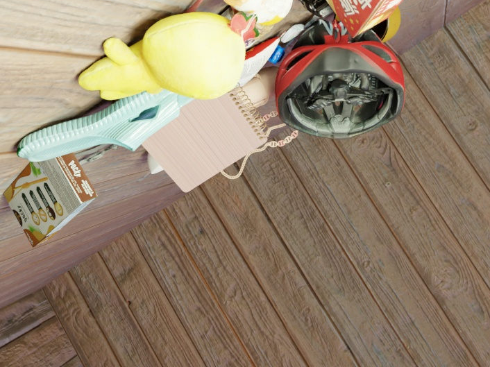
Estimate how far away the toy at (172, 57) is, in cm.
70.9
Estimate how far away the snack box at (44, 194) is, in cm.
97.3
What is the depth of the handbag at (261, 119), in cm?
121.1
